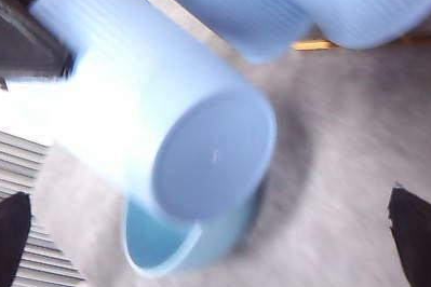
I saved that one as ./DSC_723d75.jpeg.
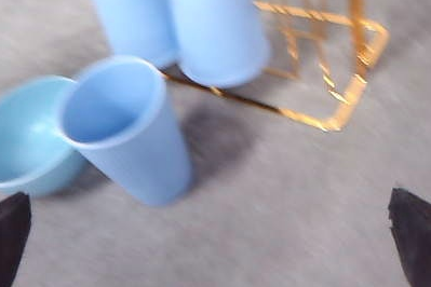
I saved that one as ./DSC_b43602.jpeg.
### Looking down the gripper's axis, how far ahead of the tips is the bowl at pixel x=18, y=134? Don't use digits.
Three hundred twenty-five millimetres.

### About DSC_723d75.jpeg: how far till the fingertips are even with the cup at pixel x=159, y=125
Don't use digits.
Sixty-five millimetres.

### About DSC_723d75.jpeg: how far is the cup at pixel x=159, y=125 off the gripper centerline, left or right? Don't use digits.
Twenty millimetres left.

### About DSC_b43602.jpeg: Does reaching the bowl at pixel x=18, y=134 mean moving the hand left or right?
Left.

